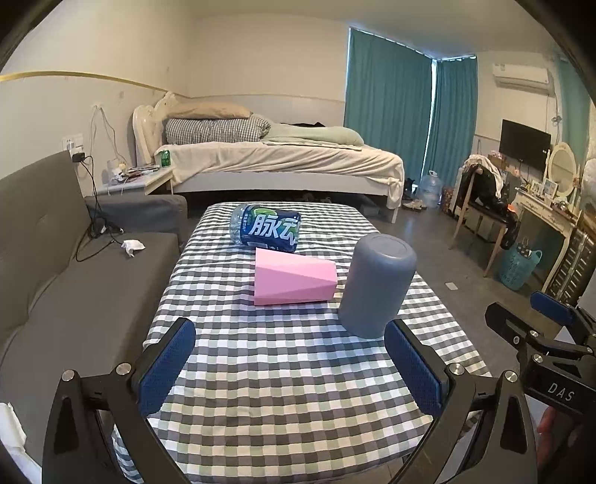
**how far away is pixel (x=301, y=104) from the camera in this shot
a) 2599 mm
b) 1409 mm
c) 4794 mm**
a

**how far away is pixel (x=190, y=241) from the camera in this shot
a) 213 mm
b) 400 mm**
b

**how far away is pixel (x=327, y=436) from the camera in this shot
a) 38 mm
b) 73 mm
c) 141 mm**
c

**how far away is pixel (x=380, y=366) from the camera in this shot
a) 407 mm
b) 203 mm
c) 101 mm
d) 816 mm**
b

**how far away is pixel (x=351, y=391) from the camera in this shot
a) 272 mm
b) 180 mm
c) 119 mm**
b

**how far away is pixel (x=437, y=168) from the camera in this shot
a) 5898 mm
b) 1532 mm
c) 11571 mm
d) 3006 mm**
d

